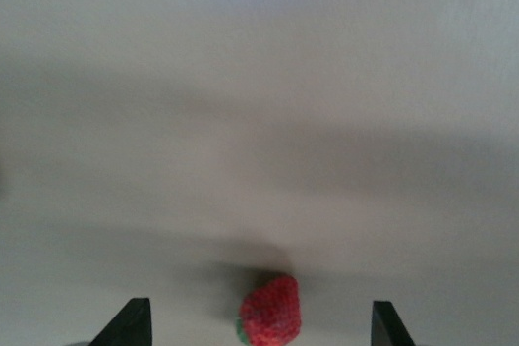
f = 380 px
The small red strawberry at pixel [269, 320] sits 0.189 meters from the camera.
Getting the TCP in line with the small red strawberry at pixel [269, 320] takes 0.001 meters right and 0.018 meters down.
